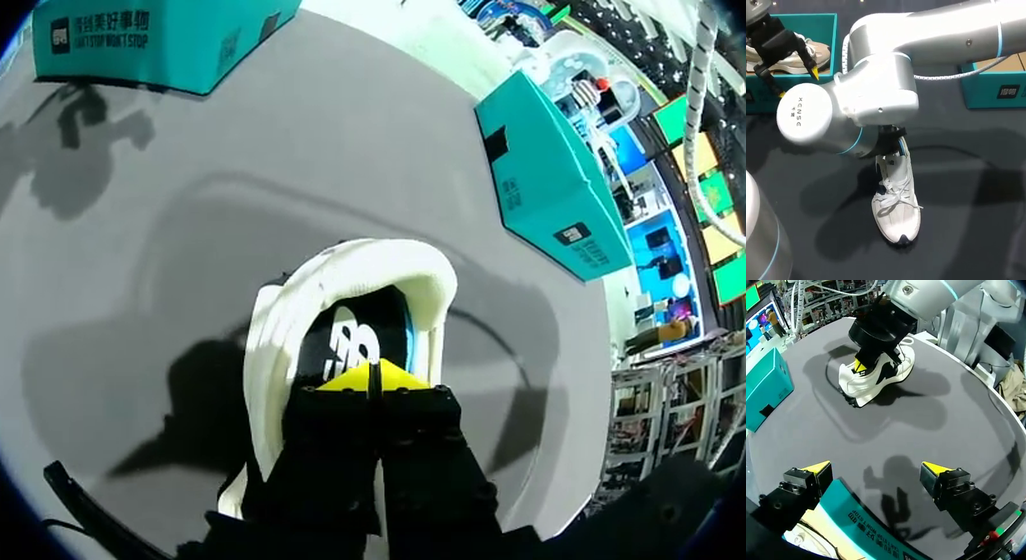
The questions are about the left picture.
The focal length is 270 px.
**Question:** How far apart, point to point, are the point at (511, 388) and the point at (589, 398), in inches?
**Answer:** That's roughly 13.8 in.

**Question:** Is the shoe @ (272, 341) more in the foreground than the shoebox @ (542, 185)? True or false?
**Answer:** true

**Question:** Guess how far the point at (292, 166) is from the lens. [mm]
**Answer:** It's about 213 mm away.

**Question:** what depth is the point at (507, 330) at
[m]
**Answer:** Depth: 0.293 m.

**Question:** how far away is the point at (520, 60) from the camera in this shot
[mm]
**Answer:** Looks like 4122 mm.

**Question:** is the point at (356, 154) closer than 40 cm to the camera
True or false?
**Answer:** true

